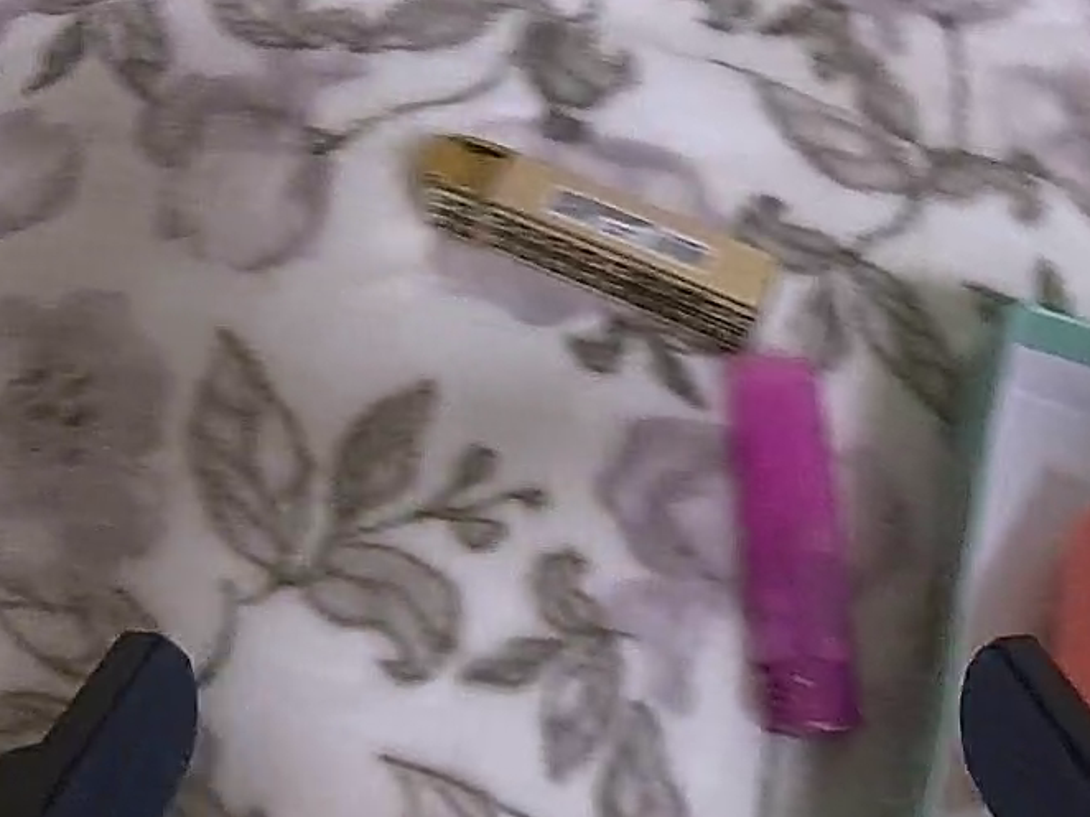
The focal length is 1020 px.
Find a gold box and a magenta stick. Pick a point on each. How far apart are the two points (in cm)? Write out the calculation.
Gold box: pixel (595, 234), depth: about 21.6 cm
Magenta stick: pixel (792, 539), depth: about 20.2 cm
Difference in the image plane: about 7.5 cm
Depth difference = 21.6 - 20.2 = 1.4 cm
Straight-line distance = sqrt(difference in the image plane^2 + depth difference^2) = sqrt(7.5^2 + 1.4^2) = 7.6 cm
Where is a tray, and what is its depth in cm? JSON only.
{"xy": [957, 555], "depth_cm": 18.7}
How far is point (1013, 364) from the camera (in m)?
0.22
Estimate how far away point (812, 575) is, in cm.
19.9
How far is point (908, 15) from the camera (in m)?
0.28
